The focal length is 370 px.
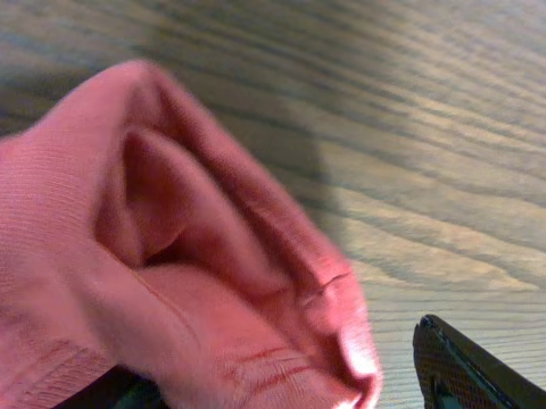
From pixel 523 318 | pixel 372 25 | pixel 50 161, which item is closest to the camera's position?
pixel 50 161

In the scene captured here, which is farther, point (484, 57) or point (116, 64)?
point (484, 57)

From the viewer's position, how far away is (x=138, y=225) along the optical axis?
0.438 feet

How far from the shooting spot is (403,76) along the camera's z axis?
15.9 centimetres

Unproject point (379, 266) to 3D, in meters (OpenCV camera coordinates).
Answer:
(0.052, 0.030, 0.175)

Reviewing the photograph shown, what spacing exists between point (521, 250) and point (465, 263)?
0.042 m

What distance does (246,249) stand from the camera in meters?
0.139

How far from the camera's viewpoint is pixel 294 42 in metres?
0.144

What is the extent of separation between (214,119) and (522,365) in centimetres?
24.1

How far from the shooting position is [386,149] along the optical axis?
0.164 metres

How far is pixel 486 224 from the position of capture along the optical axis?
0.190 meters

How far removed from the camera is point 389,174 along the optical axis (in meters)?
0.167

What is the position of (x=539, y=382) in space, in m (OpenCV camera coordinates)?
(0.179, 0.120, 0.229)

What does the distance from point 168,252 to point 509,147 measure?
17.6cm

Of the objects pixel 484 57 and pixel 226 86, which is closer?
pixel 226 86

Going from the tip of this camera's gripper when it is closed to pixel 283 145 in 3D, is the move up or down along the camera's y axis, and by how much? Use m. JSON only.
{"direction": "up", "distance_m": 0.058}

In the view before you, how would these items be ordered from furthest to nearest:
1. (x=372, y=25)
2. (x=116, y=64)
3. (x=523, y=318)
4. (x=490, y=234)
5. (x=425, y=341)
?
(x=523, y=318)
(x=490, y=234)
(x=372, y=25)
(x=116, y=64)
(x=425, y=341)

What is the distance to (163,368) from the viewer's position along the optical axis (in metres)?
0.075

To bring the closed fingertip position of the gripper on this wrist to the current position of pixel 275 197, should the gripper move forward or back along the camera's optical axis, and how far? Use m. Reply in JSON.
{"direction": "forward", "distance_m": 0.046}

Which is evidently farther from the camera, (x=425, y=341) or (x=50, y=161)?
(x=50, y=161)

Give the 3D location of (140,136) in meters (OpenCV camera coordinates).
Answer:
(-0.043, -0.022, 0.127)

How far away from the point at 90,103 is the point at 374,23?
113mm

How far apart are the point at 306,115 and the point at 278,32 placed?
0.033m

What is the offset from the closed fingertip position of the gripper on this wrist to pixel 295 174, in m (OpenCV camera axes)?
(0.001, -0.047, 0.060)

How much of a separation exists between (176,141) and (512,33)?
0.555ft

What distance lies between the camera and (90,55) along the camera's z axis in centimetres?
12.7

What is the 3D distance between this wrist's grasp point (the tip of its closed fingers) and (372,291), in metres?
0.091
